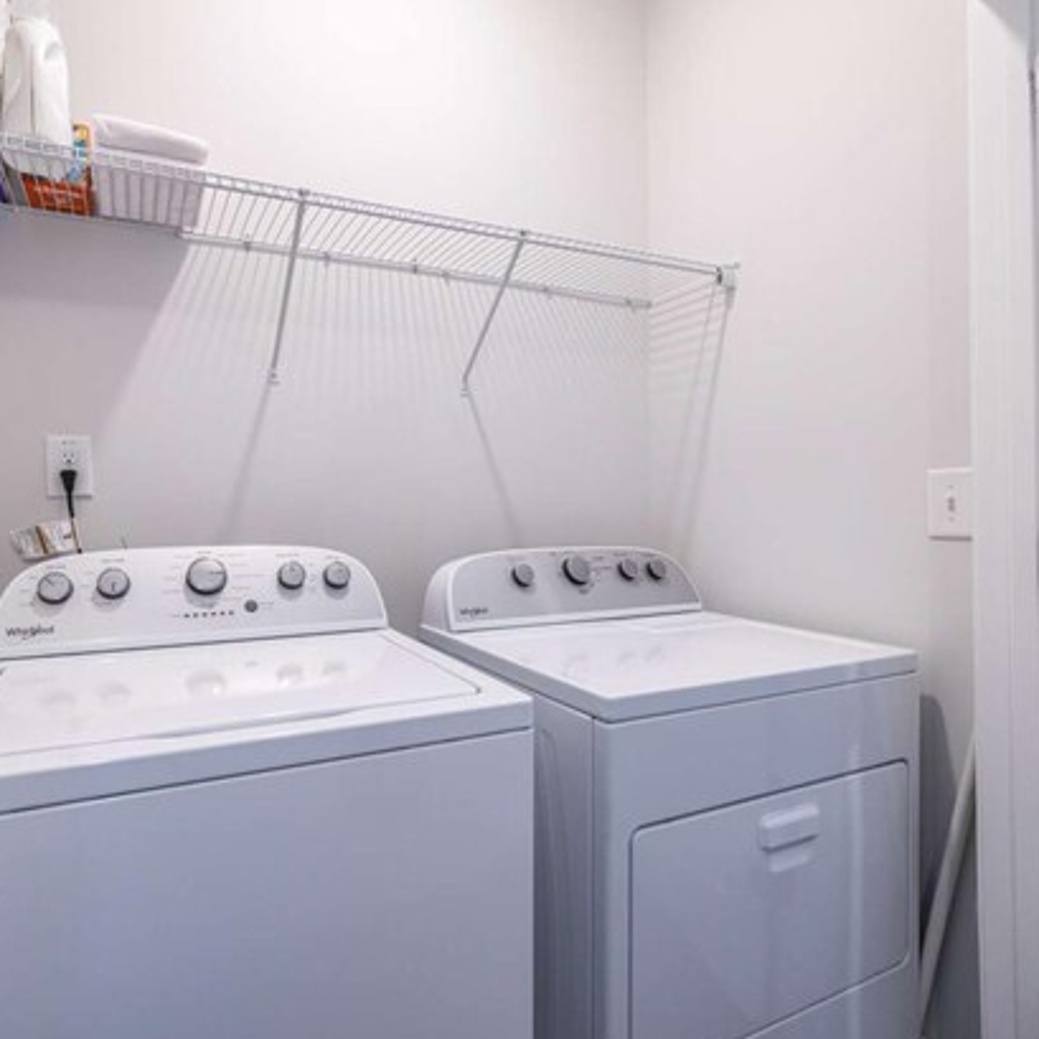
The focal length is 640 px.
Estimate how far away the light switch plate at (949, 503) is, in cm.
127.8
